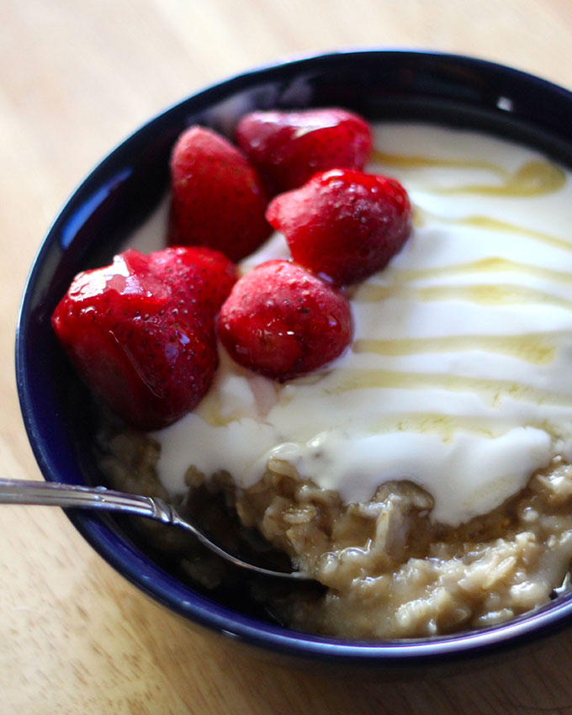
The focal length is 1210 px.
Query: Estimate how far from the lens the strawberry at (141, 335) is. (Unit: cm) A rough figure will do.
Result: ~25 cm
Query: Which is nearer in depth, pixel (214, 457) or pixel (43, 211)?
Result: Pixel (214, 457)
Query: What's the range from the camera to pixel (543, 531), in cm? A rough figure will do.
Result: ~25 cm
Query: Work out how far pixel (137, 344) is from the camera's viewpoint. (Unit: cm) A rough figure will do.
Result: ~25 cm
